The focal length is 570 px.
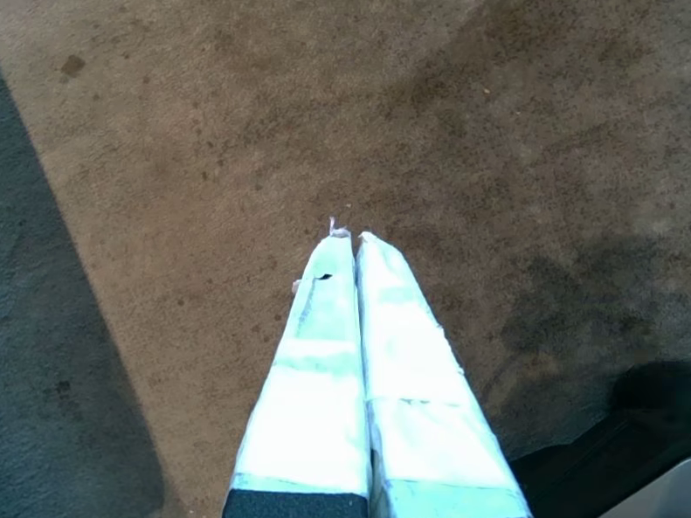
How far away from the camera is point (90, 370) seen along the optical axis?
0.571 meters

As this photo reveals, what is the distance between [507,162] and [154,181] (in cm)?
35.1

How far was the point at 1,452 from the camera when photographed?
1.881ft

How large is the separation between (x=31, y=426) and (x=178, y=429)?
160 millimetres

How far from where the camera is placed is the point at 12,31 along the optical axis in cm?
54.0

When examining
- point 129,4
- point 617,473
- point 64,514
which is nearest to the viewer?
point 617,473

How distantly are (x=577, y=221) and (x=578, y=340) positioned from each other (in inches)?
4.76

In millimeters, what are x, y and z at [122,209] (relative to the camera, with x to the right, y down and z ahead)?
(-226, -50, 559)

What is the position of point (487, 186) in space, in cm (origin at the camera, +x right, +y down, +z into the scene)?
(13.9, -7.1, 57.6)

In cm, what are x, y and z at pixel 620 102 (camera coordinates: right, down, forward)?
(26.5, -15.1, 57.5)

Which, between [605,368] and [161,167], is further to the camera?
[605,368]

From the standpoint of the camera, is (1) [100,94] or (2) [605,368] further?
(2) [605,368]

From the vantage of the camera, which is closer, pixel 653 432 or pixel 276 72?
pixel 653 432

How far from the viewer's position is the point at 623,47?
0.571 metres

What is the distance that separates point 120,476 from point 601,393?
0.514 meters

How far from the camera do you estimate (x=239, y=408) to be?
1.912 ft

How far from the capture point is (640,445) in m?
0.378

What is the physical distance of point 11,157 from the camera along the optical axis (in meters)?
0.550

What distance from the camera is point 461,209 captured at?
1.892 feet

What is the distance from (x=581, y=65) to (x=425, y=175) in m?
0.180

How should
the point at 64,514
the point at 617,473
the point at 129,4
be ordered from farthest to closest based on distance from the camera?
the point at 64,514 > the point at 129,4 > the point at 617,473

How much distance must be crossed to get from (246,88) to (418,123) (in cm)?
17.1

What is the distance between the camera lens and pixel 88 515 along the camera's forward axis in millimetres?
584
